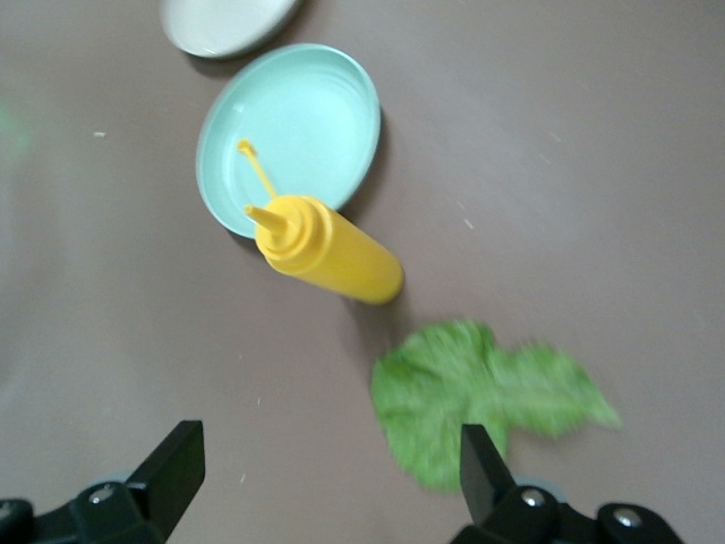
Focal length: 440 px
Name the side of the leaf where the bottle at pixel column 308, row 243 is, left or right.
left
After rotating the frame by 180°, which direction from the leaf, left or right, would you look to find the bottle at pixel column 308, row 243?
right
